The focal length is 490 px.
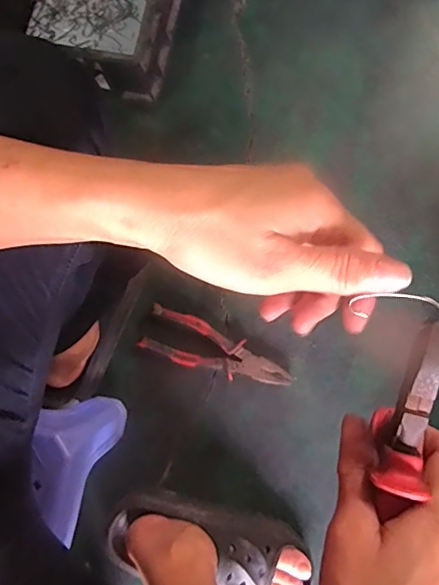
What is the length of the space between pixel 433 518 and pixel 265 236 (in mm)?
141

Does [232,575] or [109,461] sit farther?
[109,461]

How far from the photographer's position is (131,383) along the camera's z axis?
665mm

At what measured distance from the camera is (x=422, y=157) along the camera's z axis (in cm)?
68.4

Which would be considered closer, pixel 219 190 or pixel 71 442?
pixel 219 190

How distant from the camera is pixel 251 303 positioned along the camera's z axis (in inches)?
26.14

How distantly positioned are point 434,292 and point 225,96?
0.400 metres

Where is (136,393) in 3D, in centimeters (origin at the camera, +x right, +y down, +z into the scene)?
(-10.7, 12.5, 66.3)

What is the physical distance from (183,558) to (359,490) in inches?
13.81

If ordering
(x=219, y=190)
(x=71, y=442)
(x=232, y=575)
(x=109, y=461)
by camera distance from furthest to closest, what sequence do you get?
(x=109, y=461) > (x=232, y=575) > (x=71, y=442) > (x=219, y=190)

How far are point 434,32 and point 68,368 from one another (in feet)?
2.325

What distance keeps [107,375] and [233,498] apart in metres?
0.224

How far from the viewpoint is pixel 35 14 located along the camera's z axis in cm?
70.2

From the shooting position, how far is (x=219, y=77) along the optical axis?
685mm

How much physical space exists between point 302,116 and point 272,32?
152 millimetres

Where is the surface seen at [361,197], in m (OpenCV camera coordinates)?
(0.203, -0.139, 0.678)

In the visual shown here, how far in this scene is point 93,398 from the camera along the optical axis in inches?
25.37

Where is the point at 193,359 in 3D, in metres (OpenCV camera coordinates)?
(-0.032, 0.080, 0.645)

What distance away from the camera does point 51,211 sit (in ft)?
0.685

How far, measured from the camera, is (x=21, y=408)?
0.407m

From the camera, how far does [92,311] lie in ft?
1.754

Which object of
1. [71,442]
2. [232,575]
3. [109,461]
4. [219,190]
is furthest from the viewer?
[109,461]

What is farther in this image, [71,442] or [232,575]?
[232,575]
